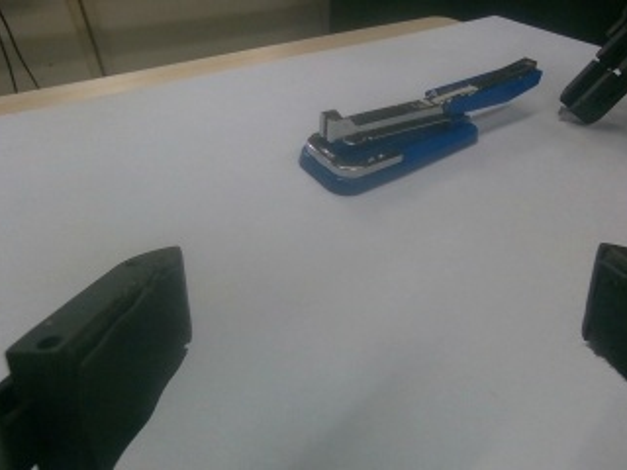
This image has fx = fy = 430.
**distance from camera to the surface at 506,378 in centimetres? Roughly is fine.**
17 centimeters.

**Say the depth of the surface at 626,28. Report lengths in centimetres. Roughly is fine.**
31 centimeters.

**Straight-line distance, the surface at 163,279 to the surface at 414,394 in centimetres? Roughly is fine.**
12 centimeters.

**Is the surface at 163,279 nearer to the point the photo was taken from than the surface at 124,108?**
Yep.

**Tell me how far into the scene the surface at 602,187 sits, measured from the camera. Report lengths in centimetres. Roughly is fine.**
27 centimeters.

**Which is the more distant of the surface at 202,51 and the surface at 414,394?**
The surface at 202,51.

